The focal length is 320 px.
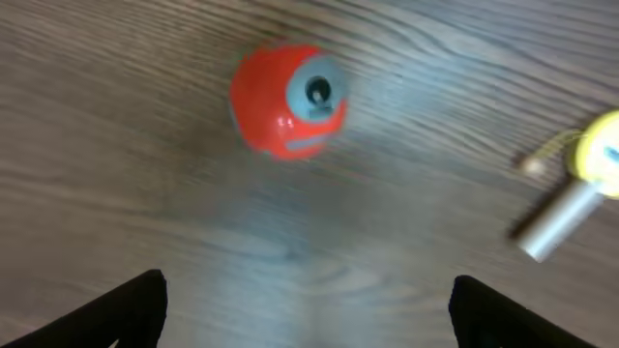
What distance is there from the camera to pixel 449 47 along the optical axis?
0.579 ft

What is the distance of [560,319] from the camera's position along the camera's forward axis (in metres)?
0.220

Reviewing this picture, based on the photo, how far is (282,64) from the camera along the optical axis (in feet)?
0.431

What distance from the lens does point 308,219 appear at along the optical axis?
0.208m

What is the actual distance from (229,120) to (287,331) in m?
0.158

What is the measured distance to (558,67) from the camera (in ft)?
0.579

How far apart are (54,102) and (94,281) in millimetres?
128

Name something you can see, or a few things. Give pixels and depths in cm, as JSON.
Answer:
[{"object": "yellow toy", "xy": [580, 179], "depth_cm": 18.4}, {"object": "red ball", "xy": [288, 99], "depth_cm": 13.0}]

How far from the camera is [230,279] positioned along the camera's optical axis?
222 millimetres

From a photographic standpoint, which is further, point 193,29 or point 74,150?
point 74,150

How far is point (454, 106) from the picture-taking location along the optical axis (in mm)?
185

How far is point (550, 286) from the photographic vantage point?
214 mm

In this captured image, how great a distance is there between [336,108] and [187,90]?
0.100m

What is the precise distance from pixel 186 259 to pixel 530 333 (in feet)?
0.679

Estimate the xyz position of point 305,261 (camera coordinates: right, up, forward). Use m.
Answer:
(-0.004, -0.059, 0.216)

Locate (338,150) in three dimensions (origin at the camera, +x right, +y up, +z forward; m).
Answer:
(0.017, 0.015, 0.195)

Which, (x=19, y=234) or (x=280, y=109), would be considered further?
(x=19, y=234)

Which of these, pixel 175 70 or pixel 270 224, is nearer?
pixel 175 70
